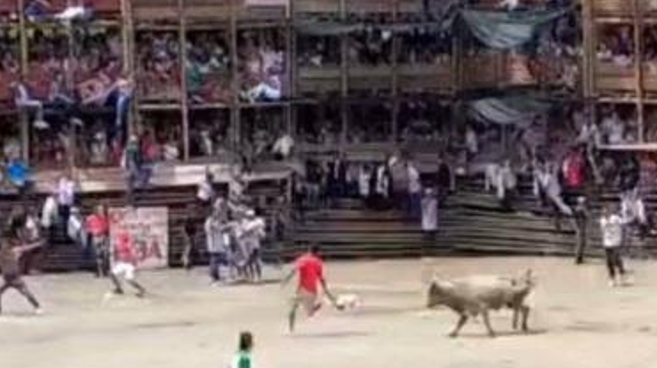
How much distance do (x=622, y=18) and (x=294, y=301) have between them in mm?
16063

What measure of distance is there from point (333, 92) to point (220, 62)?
279cm

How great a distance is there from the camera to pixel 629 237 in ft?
155

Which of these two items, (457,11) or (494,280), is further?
(457,11)

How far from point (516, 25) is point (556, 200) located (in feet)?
14.3

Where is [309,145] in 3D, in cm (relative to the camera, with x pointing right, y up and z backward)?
(-46, 90, -5079)

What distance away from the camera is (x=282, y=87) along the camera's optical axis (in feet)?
165

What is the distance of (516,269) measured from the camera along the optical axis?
45.7m

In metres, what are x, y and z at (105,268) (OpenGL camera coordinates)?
(-4.84, -1.82, -46.95)

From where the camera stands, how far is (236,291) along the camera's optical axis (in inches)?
1683

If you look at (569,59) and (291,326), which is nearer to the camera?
(291,326)

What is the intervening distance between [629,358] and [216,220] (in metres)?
15.8

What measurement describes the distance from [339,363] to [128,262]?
13.9m

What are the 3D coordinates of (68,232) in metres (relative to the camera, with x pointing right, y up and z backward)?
(-5.72, -1.07, -47.61)

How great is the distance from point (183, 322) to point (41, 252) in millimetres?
10726

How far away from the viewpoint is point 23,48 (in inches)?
1928

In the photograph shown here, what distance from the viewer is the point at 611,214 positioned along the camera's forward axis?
142 ft

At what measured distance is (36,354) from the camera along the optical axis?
33151 mm

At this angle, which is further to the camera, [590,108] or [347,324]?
[590,108]

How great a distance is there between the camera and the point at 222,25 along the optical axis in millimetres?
49763

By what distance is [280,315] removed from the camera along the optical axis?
37.9 metres
